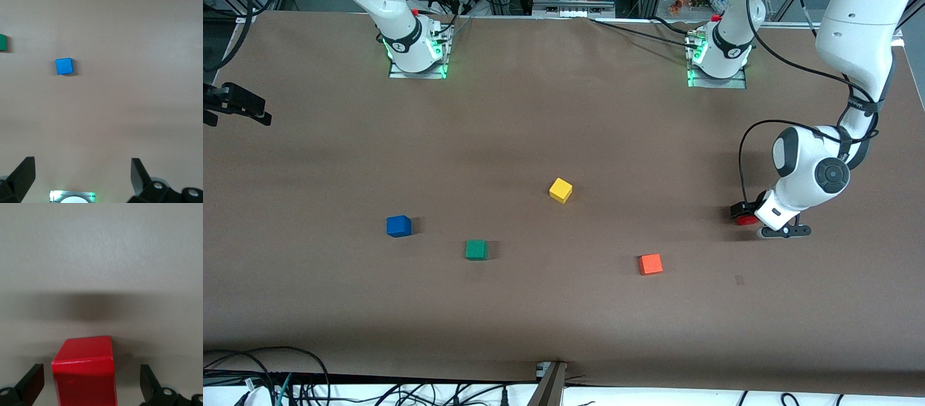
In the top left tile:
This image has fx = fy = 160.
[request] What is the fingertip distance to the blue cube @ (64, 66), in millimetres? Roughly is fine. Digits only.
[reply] 418
